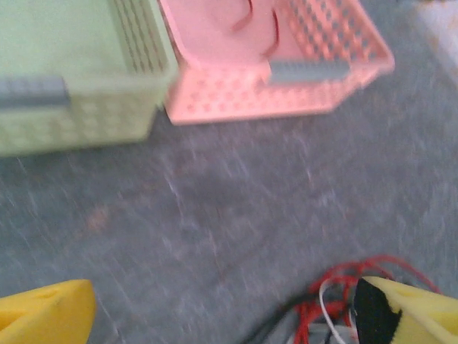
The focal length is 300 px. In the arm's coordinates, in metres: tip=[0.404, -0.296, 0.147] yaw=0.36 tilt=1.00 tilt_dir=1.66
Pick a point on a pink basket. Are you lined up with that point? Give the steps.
Pink basket: pixel (260, 66)
Going straight down, the gripper lands at: (153, 318)
Gap right in the picture ≈ 0.042 m
Gap up in the picture ≈ 0.155 m
Picture right, in the arm's axes = (cos(yaw), sin(yaw)) = (cos(0.36), sin(0.36)) = (0.936, 0.352)
Picture up, in the arm's axes = (-sin(yaw), cos(yaw)) = (-0.352, 0.936)
Move = gap right * picture right + gap up * picture up = 0.042 * (0.936, 0.352) + 0.155 * (-0.352, 0.936) = (-0.015, 0.160) m
Target = tip + move = (0.404, -0.296) + (-0.015, 0.160) = (0.389, -0.136) m
Length of the move = sqrt((-0.015)^2 + 0.160^2) = 0.161 m
Lined up (within 0.02 m)? 0.161 >= 0.02, so no
